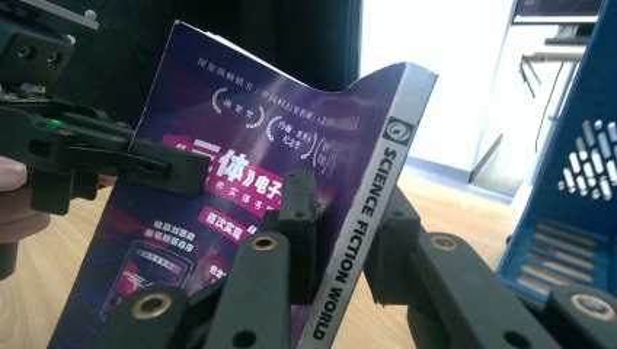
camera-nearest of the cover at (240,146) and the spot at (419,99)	The spot at (419,99).
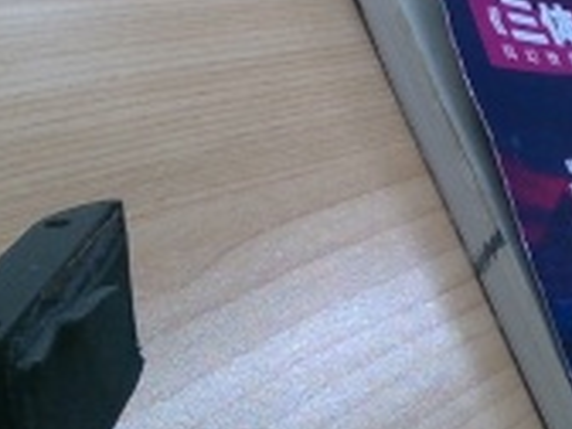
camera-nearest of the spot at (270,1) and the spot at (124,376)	The spot at (124,376).
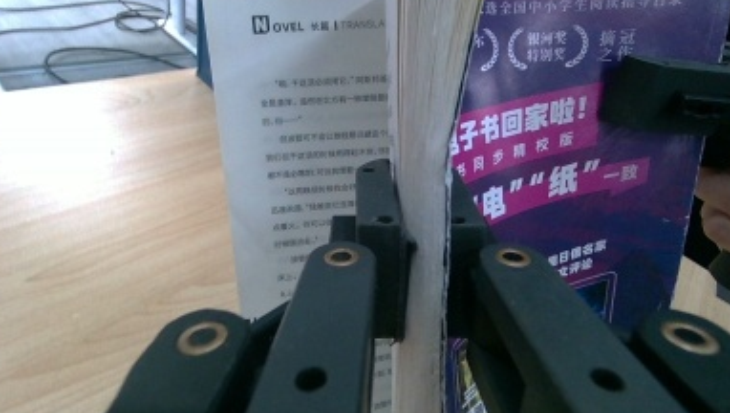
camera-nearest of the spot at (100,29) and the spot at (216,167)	The spot at (216,167).
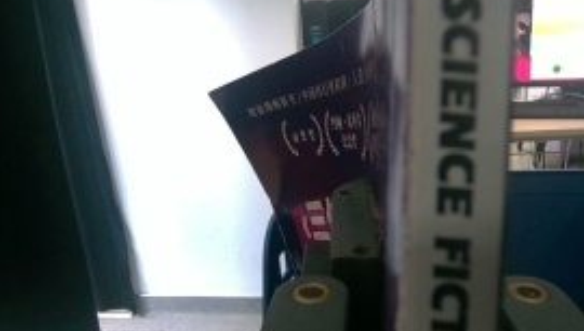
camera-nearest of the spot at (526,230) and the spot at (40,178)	The spot at (526,230).
